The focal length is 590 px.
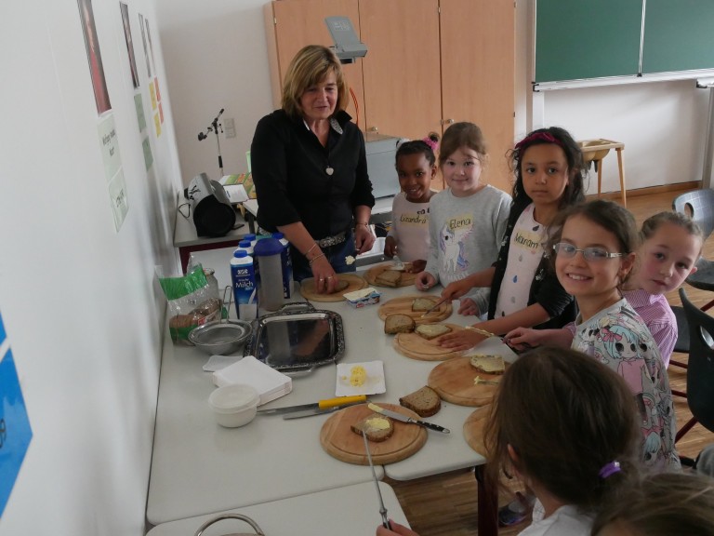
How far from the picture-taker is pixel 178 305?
1.71m

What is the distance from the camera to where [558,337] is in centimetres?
157

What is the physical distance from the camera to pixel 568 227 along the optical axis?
141 cm

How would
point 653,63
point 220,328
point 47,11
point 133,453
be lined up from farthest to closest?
1. point 653,63
2. point 220,328
3. point 133,453
4. point 47,11

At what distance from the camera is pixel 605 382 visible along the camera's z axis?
36.4 inches

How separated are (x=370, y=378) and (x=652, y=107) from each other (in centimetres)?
563

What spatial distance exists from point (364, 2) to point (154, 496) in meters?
4.04

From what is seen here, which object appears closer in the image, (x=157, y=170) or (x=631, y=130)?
(x=157, y=170)

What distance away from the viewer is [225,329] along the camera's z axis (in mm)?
1685

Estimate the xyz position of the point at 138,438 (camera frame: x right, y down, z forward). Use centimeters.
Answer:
(-43, 34, 116)

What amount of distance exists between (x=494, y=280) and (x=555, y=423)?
998 mm

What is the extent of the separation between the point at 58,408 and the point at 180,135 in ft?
14.5

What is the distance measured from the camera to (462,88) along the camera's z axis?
4703mm

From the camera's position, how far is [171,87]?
184 inches

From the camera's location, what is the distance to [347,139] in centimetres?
216

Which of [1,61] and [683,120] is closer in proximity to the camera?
[1,61]

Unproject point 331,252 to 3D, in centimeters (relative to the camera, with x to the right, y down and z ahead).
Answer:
(-10, -6, 221)

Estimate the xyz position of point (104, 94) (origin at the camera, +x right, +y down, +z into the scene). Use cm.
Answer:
(-57, -39, 134)

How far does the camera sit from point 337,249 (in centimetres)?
223

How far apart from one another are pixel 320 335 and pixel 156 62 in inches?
105

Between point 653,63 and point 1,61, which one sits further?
point 653,63

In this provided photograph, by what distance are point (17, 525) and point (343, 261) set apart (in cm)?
176

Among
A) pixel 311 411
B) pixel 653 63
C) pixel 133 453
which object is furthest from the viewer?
pixel 653 63
